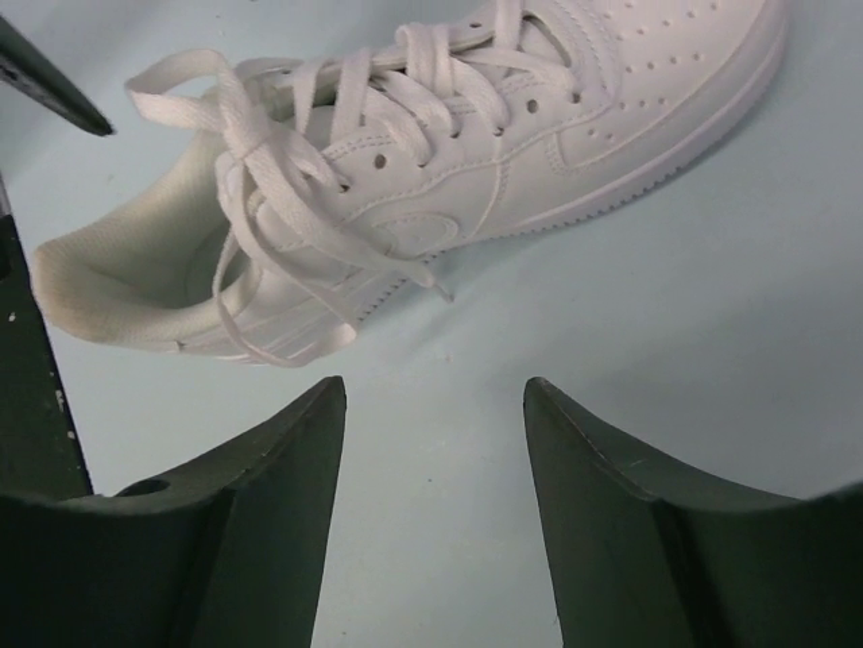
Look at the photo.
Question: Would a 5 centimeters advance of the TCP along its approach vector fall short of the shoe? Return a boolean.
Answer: true

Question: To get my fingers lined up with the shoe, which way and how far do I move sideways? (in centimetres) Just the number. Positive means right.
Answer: +2.7

